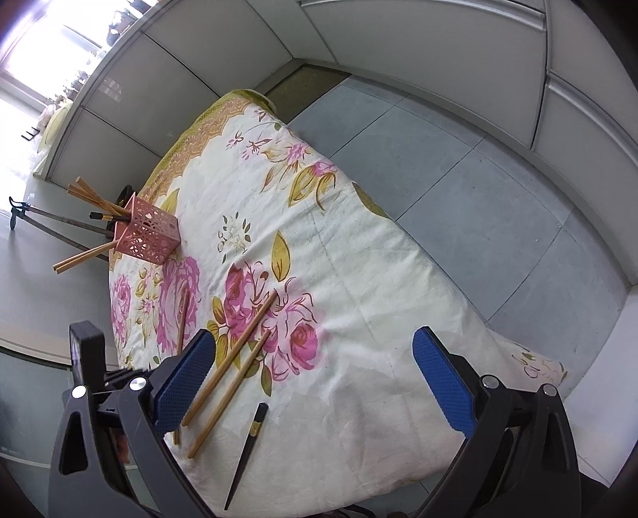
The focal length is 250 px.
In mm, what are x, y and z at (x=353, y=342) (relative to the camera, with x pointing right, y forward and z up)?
(31, 186, -62)

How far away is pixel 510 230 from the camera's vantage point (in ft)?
1.30

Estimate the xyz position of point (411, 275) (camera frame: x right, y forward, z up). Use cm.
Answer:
(7.4, 17.9, -0.9)

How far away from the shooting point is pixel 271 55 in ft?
2.77

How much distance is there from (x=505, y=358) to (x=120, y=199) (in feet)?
4.47

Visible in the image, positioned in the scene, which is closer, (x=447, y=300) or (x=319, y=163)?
(x=447, y=300)

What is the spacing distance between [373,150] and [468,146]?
0.27 meters

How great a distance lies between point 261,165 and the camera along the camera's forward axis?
0.31m

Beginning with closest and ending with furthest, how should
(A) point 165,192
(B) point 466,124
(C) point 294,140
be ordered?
(C) point 294,140, (A) point 165,192, (B) point 466,124

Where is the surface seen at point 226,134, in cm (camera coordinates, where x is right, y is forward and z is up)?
(-16.9, 40.1, 24.7)

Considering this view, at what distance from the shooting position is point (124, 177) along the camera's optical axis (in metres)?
0.89

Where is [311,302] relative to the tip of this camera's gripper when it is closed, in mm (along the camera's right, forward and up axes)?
(-4, 86, 2)

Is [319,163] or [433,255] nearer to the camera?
[319,163]

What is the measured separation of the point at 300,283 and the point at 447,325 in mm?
133

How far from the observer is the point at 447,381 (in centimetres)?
7.6

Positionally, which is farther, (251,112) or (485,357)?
(251,112)

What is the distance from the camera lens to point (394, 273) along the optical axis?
0.19 m

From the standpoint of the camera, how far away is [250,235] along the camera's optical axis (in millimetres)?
282

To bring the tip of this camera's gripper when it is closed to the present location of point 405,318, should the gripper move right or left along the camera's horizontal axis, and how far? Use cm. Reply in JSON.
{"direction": "right", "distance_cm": 6.6}

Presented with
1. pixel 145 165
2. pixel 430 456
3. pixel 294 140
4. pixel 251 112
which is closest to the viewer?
pixel 430 456

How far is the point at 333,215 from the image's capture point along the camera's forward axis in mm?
231

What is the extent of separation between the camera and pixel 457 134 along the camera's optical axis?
50.8 cm

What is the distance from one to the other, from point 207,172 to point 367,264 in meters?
0.34

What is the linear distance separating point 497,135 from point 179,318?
75.1 centimetres

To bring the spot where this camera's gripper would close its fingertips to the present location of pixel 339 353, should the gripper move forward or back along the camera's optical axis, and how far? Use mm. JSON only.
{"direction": "forward", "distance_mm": 60}

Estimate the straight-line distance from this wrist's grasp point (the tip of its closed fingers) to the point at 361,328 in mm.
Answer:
69

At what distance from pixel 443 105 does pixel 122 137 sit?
4.114ft
